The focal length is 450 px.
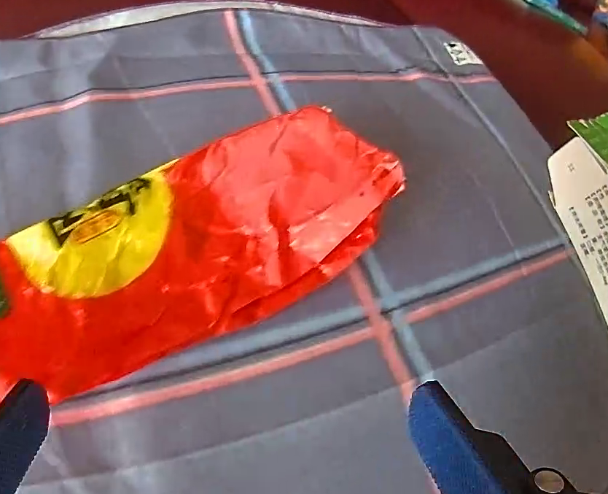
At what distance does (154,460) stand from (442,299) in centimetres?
15.1

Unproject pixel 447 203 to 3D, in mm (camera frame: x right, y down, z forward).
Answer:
(85, -26, 254)

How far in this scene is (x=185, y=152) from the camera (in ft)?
0.71

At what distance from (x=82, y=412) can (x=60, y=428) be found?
0.01m

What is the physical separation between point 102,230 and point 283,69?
168 millimetres

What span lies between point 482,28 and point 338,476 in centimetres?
66.6

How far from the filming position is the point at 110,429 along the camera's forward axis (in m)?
0.14

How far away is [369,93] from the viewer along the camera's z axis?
28.9cm

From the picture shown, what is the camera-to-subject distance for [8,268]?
0.496ft

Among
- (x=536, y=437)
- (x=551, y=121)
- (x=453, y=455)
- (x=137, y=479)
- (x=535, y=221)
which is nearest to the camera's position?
(x=453, y=455)

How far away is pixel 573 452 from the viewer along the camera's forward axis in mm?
194

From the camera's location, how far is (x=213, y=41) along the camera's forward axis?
27.1cm

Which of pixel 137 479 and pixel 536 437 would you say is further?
pixel 536 437

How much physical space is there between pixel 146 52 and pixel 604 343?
0.35m

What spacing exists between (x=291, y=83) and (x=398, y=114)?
7.3 cm

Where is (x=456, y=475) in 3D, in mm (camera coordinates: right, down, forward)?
(35, 48, 85)

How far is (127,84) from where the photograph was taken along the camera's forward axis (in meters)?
0.23

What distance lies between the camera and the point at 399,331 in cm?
19.9

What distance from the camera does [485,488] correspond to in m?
0.07

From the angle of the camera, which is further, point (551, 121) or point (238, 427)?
point (551, 121)

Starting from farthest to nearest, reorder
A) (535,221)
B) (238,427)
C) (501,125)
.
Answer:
(501,125) > (535,221) > (238,427)

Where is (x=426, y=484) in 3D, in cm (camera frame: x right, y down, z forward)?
(5.5, 9.8, 16.5)

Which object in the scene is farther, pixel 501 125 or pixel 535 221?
pixel 501 125
